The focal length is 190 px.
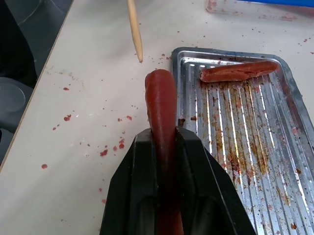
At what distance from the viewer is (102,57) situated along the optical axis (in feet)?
0.75

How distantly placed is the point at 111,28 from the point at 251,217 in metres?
0.26

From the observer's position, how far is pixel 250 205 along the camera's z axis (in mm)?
162

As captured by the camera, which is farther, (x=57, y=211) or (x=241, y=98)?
(x=241, y=98)

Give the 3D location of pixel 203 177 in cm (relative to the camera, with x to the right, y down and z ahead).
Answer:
(1.6, 1.9, 6.1)

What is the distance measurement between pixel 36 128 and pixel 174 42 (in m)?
0.19

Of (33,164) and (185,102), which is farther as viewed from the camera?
(185,102)

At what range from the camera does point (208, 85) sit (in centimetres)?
21.3

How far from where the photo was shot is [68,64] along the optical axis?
0.22m

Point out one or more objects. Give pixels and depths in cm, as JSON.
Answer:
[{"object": "sausage", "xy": [161, 105], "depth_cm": 9.0}]

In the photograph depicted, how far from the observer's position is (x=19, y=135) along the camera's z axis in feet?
0.56

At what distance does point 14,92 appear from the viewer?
35.1 cm

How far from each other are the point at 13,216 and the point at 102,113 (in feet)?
0.35

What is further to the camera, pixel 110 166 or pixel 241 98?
pixel 241 98

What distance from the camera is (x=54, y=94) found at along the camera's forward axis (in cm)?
19.9

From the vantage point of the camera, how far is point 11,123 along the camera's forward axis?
344mm

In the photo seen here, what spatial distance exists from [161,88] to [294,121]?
0.18 meters

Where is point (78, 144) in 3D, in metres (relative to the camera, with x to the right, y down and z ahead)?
(-0.068, 0.026, 0.175)
